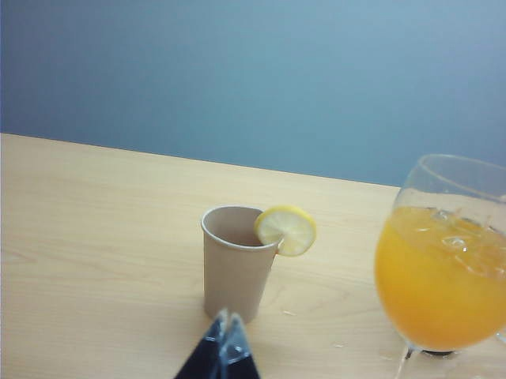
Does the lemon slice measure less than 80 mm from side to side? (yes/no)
Yes.
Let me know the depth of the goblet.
~166 mm.
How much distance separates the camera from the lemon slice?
~307 mm.
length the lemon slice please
~53 mm.
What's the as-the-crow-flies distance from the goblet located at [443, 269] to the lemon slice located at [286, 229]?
~154 mm.
